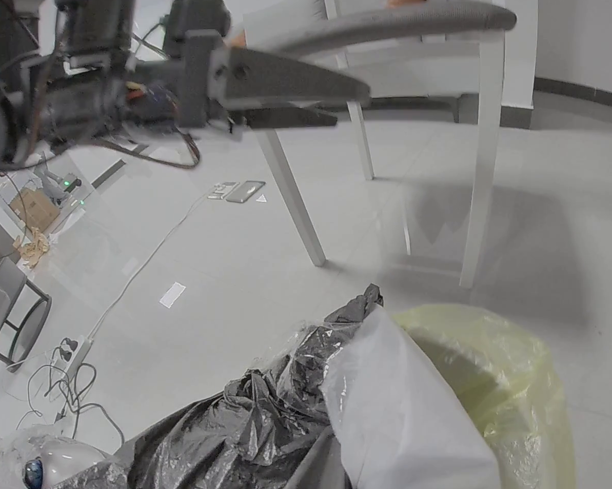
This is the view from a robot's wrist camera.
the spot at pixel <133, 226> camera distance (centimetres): 132.2
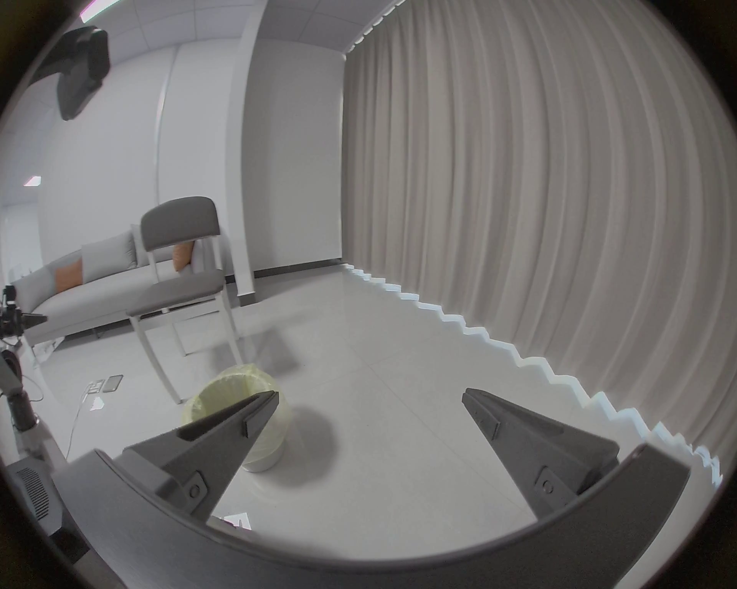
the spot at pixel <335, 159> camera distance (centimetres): 210.0
